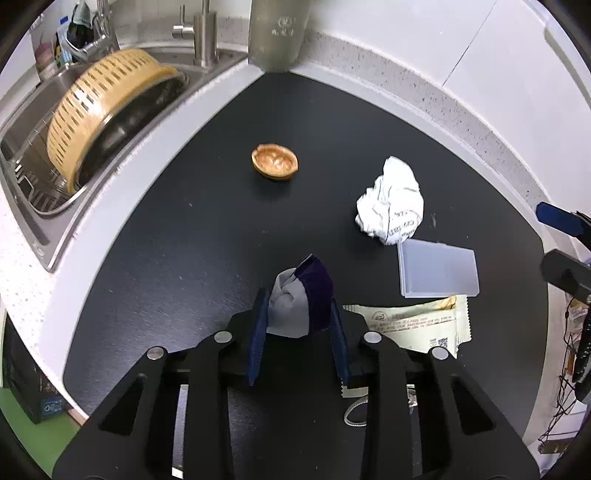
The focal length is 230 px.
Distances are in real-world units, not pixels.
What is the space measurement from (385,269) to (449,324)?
0.234 feet

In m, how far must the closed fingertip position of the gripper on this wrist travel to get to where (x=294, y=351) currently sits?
0.039

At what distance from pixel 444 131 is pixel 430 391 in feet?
1.315

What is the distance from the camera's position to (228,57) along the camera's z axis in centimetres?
26.6

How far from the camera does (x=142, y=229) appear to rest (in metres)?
0.146

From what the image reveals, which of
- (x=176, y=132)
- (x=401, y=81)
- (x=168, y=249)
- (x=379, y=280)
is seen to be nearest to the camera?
(x=168, y=249)

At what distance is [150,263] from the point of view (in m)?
0.139

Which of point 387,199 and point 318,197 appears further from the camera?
point 318,197

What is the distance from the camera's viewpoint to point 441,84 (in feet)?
0.814

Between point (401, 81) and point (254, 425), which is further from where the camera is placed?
point (401, 81)

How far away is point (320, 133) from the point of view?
0.718 ft

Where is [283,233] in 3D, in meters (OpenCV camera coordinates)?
(-0.008, -0.004, 0.167)

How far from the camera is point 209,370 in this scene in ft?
0.197

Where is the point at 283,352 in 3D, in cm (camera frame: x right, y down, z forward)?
(-0.8, 7.3, 13.5)

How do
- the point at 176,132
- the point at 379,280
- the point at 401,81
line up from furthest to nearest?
the point at 401,81
the point at 176,132
the point at 379,280

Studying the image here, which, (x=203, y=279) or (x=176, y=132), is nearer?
(x=203, y=279)

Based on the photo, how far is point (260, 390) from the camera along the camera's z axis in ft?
0.398

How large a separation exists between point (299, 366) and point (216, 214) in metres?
0.123

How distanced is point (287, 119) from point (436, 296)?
0.228 metres

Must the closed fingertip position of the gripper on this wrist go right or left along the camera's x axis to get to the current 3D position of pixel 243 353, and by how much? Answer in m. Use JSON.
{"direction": "left", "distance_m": 0.018}

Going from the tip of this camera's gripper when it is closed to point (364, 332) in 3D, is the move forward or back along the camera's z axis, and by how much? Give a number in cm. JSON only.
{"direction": "back", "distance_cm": 4.6}

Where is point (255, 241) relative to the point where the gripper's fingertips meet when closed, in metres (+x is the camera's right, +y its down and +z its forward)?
(-0.028, -0.033, 0.030)

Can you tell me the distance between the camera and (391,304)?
0.161 m

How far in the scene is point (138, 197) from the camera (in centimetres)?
15.5

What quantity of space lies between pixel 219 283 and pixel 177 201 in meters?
0.075

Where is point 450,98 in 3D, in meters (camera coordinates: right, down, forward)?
(0.255, -0.231, 0.252)

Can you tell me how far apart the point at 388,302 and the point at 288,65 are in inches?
12.79
